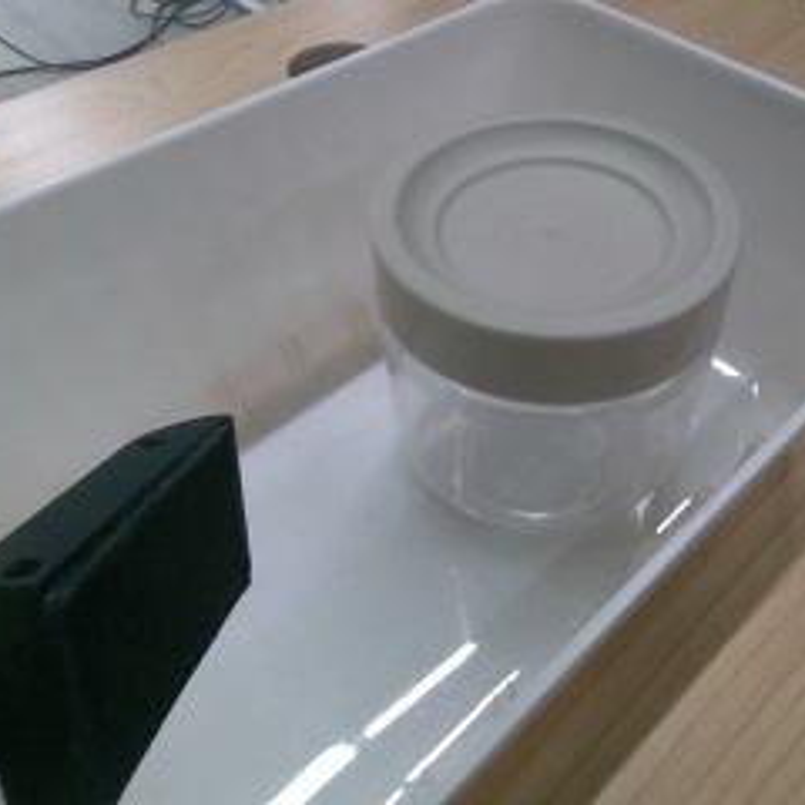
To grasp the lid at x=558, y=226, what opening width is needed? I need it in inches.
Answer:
My estimate is 2.8 inches.
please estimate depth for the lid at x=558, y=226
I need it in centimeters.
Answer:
15.7 centimeters from the camera.
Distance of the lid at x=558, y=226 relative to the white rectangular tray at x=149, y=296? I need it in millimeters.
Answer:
Around 107 millimeters.
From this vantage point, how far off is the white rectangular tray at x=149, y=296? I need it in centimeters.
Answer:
18.6 centimeters.
